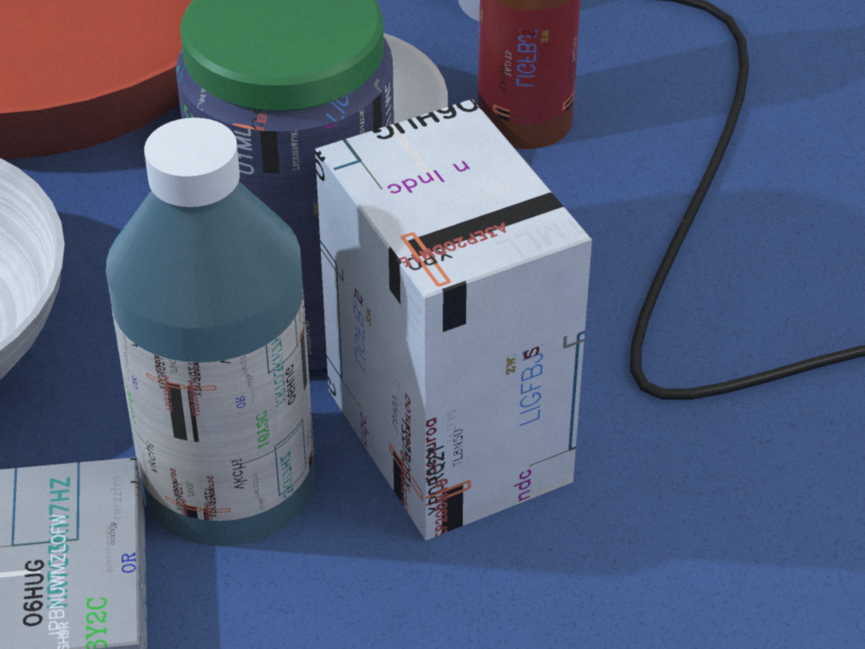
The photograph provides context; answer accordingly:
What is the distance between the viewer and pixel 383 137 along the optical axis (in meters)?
0.68

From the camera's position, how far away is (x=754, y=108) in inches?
35.47

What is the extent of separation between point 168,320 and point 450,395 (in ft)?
0.34

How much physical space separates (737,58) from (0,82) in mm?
355

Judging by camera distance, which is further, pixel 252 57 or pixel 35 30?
pixel 35 30

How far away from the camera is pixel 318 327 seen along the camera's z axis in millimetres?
754

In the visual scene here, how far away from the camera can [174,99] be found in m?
0.89

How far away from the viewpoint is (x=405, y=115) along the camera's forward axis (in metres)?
0.88

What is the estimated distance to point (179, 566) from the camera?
2.316ft

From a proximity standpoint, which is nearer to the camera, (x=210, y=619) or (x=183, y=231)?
(x=183, y=231)

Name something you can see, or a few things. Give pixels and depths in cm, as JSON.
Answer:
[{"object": "bottle", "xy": [212, 345], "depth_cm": 63.9}]

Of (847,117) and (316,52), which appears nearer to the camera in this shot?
(316,52)

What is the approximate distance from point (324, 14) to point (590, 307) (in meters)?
0.18

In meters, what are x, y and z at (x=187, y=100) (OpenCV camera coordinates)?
(-0.089, -0.082, 0.697)

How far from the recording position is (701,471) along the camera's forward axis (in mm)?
739

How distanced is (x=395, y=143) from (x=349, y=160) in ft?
0.06

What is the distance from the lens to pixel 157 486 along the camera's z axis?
2.303ft

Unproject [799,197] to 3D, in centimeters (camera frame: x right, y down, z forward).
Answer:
(16.5, -5.7, 85.5)
